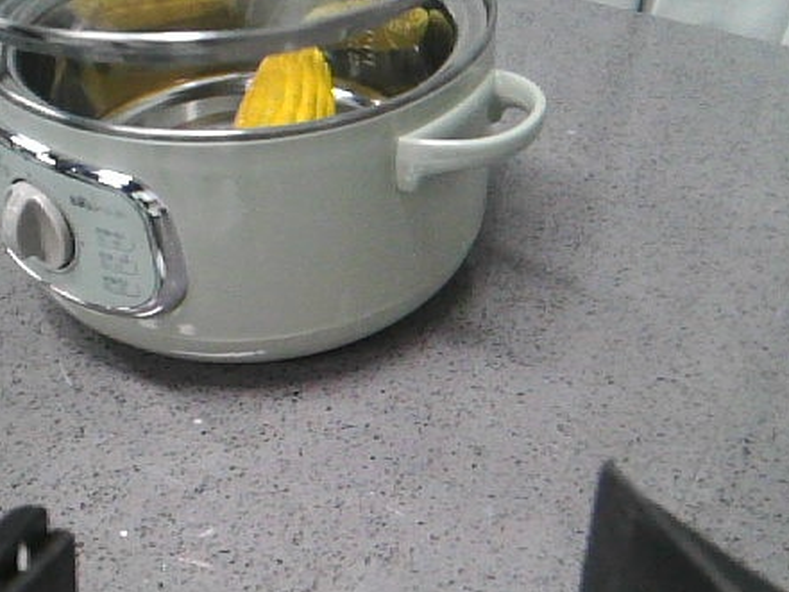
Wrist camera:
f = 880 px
**Question:** Which way should the gripper move sideways to line up with the corn located at (290, 86), left or right?
**Answer:** Left.

**Question:** Measured from the corn located at (290, 86), is the pot located at (195, 235) up or down in the camera frame?
**Answer:** Down.

**Question:** answer left or right: which way must the pot located at (195, 235) move to be horizontally centred in the image?
**Answer:** Right.

**Question:** Is the gripper's fingertip position past the corn located at (290, 86) after moving 0.7 m forward?
**Answer:** Yes.

